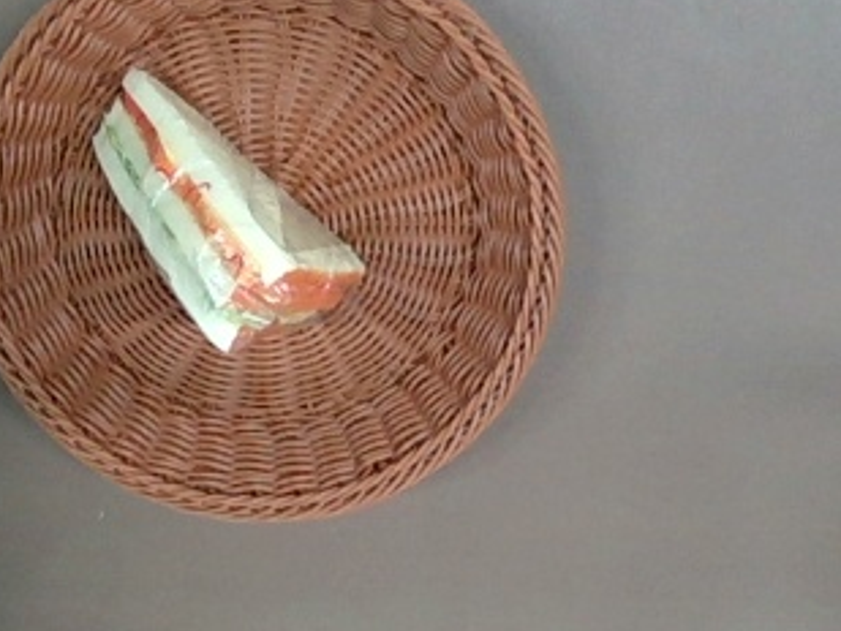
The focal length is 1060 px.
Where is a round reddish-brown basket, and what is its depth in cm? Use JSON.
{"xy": [273, 477], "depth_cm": 56.4}
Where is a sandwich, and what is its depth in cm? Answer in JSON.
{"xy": [224, 216], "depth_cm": 45.3}
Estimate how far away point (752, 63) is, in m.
0.538
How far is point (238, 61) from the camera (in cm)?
52.4
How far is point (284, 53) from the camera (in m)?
0.521
